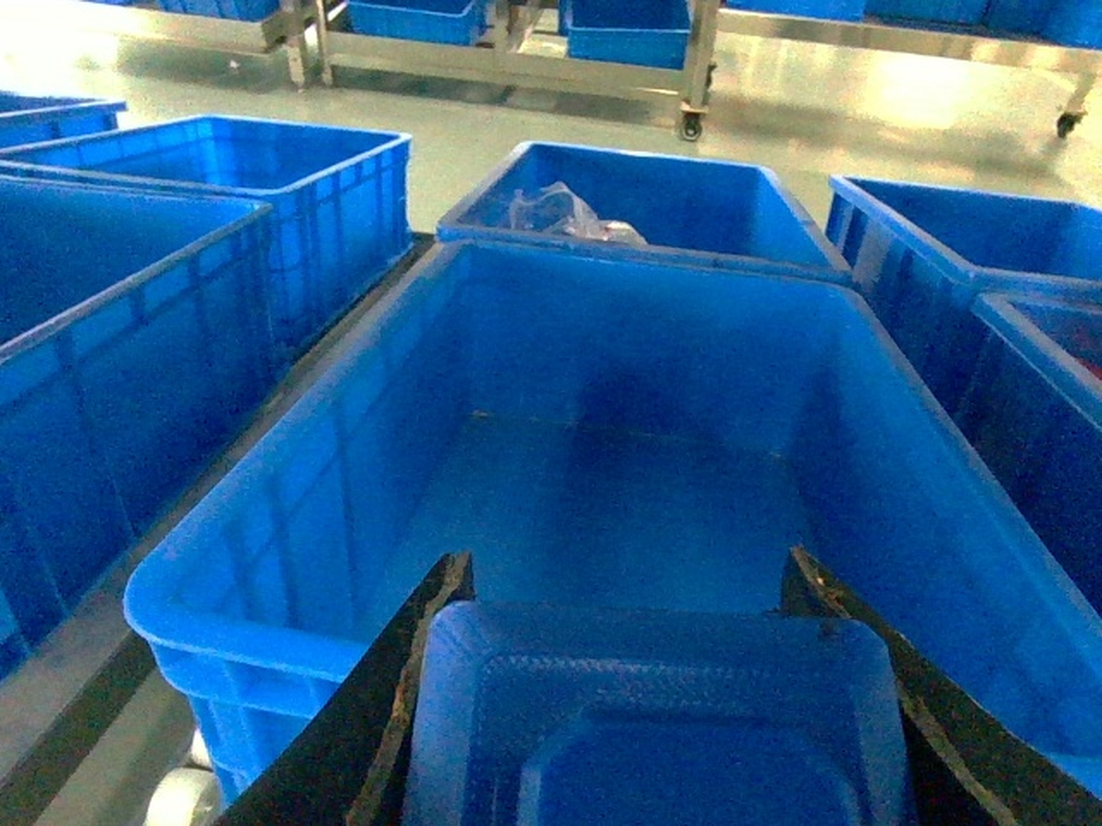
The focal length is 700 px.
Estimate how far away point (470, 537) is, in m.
0.492
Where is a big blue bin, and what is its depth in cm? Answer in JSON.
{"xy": [629, 431], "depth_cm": 61.6}
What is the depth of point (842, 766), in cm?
6.5
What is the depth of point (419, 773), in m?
0.062
